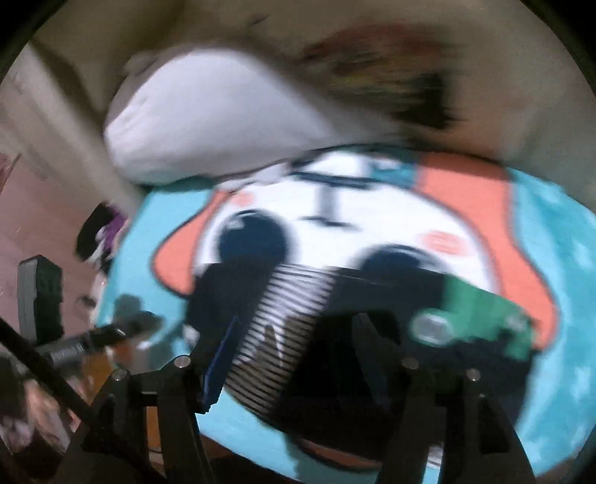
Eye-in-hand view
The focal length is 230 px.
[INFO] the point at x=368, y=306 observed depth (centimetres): 17
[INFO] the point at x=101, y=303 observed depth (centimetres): 30
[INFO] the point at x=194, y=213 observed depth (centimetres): 30
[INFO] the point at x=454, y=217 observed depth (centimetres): 19
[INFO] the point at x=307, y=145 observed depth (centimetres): 25
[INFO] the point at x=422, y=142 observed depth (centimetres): 23
